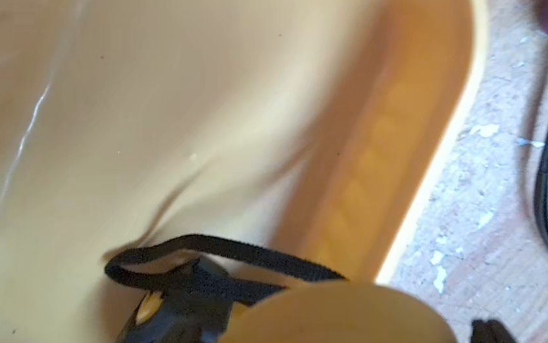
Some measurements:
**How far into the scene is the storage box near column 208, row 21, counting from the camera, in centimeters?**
19.3 centimetres.

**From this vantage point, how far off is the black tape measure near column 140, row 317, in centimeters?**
21.0 centimetres.

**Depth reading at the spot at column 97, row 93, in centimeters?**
20.1 centimetres.

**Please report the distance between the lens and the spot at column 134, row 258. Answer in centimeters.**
21.8 centimetres.

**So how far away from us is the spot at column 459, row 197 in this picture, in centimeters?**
22.1 centimetres.

